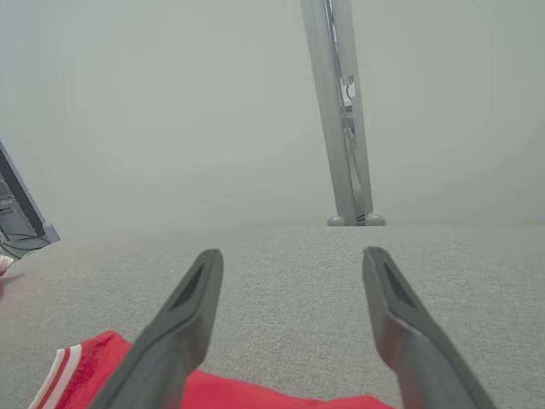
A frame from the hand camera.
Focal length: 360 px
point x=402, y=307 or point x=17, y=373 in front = Point x=402, y=307.
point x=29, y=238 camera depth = 178.6 centimeters.
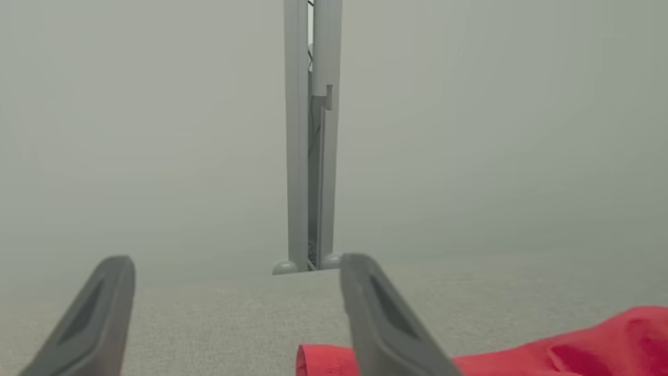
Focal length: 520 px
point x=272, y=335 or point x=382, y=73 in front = Point x=272, y=335.
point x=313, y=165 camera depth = 78.7 centimeters.
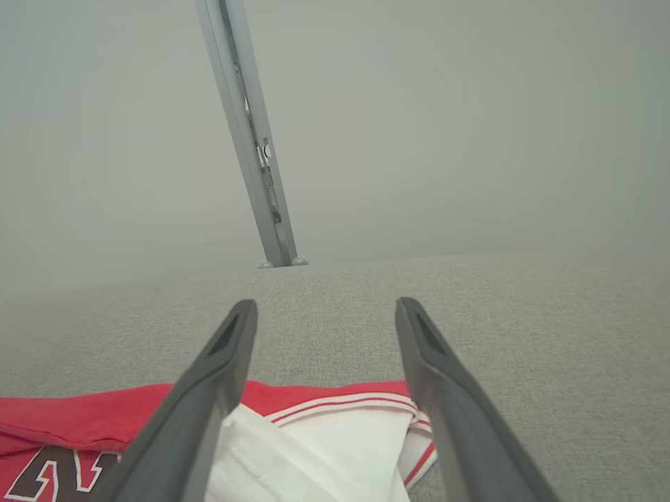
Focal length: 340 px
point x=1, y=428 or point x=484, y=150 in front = Point x=1, y=428.
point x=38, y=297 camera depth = 51.7 centimeters.
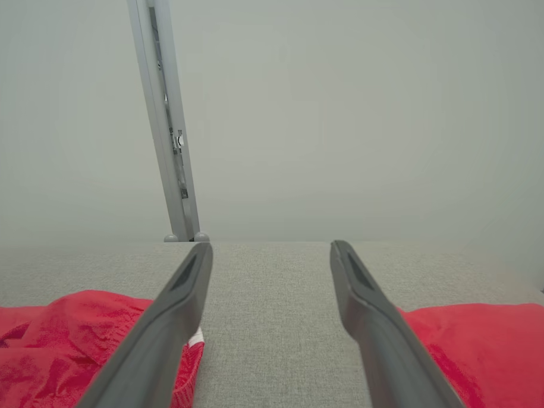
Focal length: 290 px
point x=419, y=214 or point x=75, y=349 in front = Point x=75, y=349.
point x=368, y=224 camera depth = 75.9 centimeters.
